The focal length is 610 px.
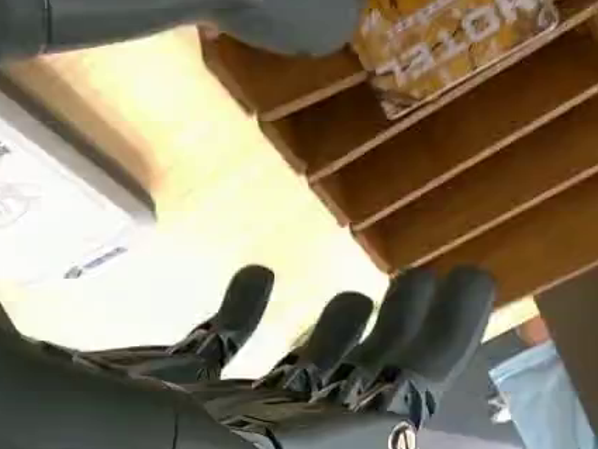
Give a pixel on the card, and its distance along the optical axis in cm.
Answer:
(453,2), 16.7 cm

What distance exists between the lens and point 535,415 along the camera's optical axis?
84.7cm

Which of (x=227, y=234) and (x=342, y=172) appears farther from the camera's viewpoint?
(x=227, y=234)

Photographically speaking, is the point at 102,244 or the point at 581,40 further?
the point at 102,244

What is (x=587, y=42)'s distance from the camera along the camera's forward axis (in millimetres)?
185

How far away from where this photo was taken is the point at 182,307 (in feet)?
1.40

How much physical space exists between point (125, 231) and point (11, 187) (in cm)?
5.7

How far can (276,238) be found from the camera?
0.39 metres

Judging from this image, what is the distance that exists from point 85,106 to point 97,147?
0.02 m

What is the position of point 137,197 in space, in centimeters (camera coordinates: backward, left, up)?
(-30.6, 7.7, 1.2)

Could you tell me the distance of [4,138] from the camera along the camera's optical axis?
25.2cm

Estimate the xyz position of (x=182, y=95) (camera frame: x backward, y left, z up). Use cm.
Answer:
(-28.4, 5.1, 5.8)

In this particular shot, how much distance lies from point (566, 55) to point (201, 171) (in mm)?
193

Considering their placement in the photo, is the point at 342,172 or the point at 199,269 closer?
the point at 342,172

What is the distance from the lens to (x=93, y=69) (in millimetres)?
265

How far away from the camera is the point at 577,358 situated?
0.922 ft

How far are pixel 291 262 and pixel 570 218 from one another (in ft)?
0.75

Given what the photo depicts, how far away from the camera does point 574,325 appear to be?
11.46 inches
